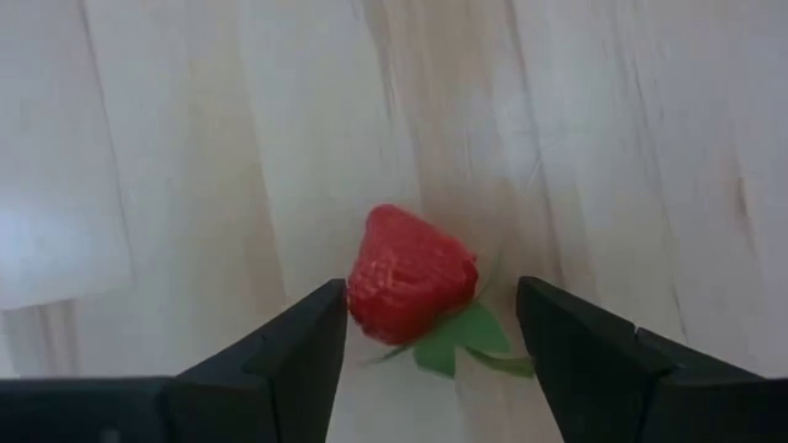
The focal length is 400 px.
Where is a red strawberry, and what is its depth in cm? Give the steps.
Position in the image: (411, 282)
Edges: (379, 339), (435, 228)
Size in the image = sqrt((435 - 379)^2 + (339 - 228)^2) = 124 px
Real size ≈ 3.1 cm
Depth = focal length * real size / size in the image = 400 * 3.1 / 124 = 10.0 cm
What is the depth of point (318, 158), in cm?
12.0
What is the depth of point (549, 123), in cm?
11.6
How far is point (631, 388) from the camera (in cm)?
6.2
